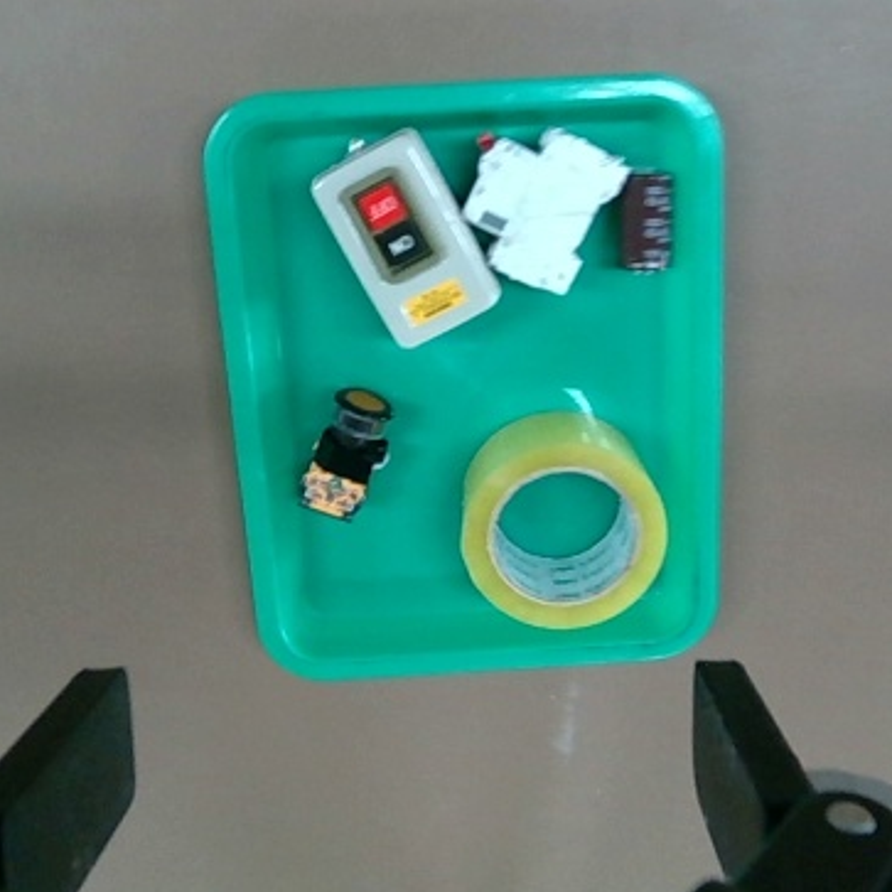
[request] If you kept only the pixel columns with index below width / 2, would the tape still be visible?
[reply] no
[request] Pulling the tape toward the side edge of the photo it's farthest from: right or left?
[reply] left
